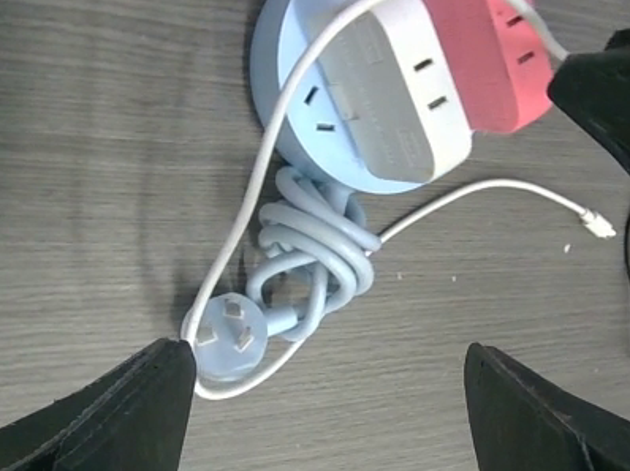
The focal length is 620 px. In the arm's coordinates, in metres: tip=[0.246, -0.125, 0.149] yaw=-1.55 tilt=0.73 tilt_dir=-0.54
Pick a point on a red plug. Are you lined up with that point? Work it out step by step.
Red plug: at (494, 54)
Going straight down, the gripper lands at: (192, 237)
Error right in the picture ≈ 0.085 m
Error up in the picture ≈ 0.073 m
Picture right, in the arm's axes = (cos(yaw), sin(yaw)) = (cos(-1.55), sin(-1.55)) = (0.021, -1.000)
Picture up, in the arm's axes = (-sin(yaw), cos(yaw)) = (1.000, 0.021)
Move = error right * picture right + error up * picture up = 0.085 * (0.021, -1.000) + 0.073 * (1.000, 0.021) = (0.075, -0.083) m
Target = tip + move = (0.246, -0.125) + (0.075, -0.083) = (0.321, -0.208) m
Length of the move = sqrt(0.075^2 + (-0.083)^2) = 0.112 m
Lined up (within 0.02 m)? 0.112 >= 0.02, so no
